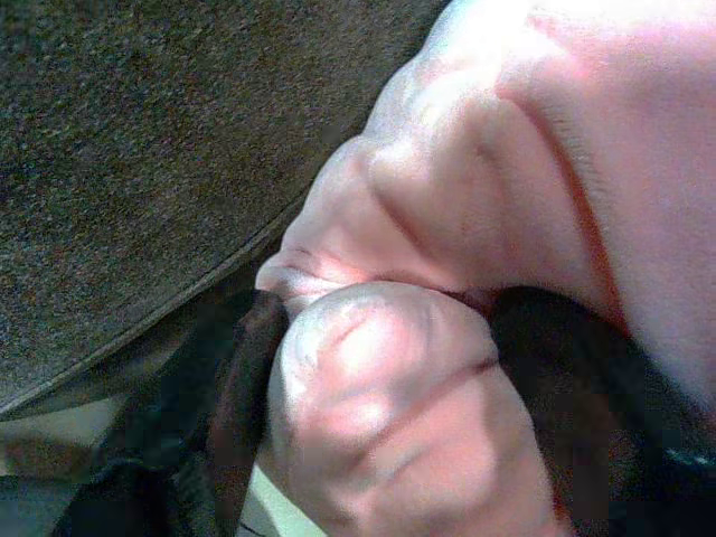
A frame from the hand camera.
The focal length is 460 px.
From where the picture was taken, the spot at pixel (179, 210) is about 0.113m away.
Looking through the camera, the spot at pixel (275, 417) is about 0.080m away.
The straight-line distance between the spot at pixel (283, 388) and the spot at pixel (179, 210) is 0.058m.
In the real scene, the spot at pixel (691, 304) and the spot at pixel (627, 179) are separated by 0.020m, point to point.
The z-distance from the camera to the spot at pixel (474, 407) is 0.081m.
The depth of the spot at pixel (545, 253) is 0.079m.
